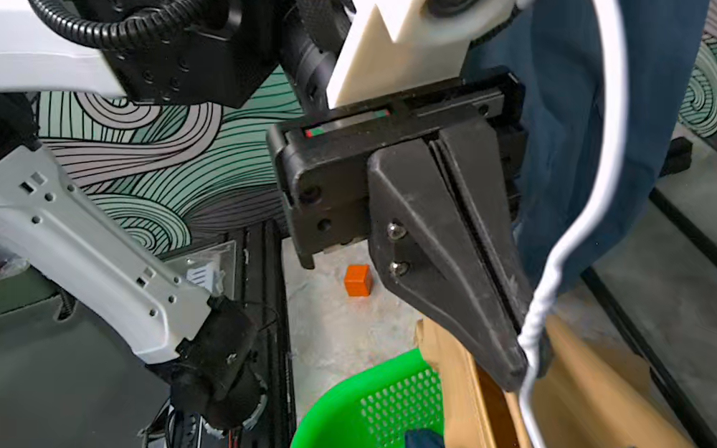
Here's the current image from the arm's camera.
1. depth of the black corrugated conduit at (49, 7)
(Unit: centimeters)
Somewhere near 26.9 cm.
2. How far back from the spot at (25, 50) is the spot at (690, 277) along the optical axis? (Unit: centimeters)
25.0 cm more distance.
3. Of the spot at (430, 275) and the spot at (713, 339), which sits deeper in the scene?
It's the spot at (713, 339).
